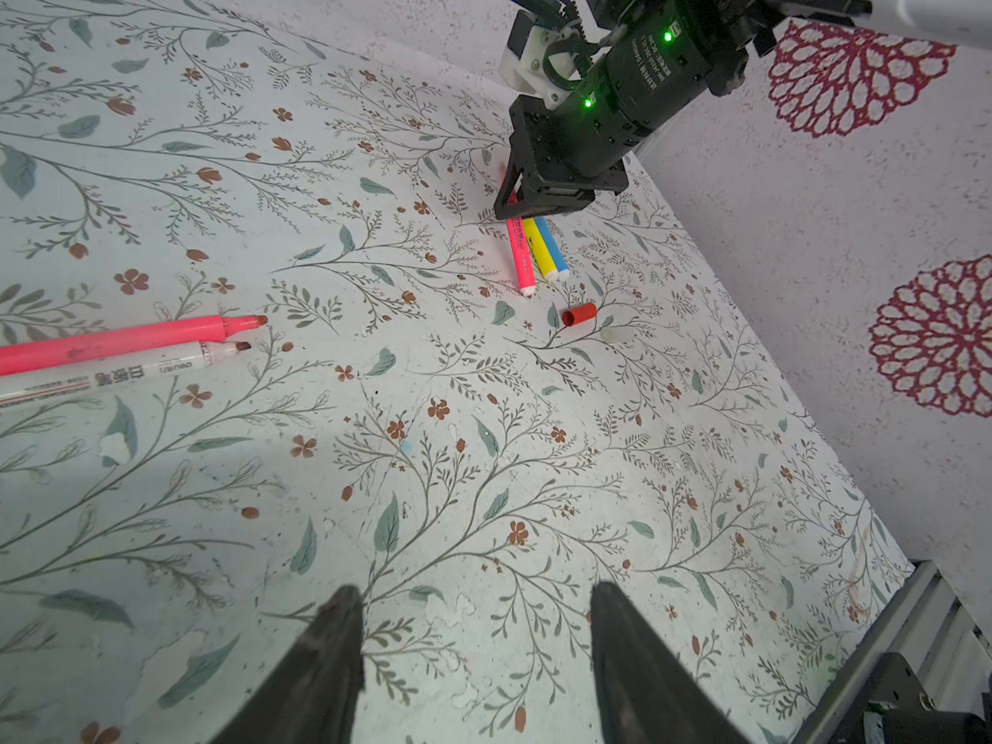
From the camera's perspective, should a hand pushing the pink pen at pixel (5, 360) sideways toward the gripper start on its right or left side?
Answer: left
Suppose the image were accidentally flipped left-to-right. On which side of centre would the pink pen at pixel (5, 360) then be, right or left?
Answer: right
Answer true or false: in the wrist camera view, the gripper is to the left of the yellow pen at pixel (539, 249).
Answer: true
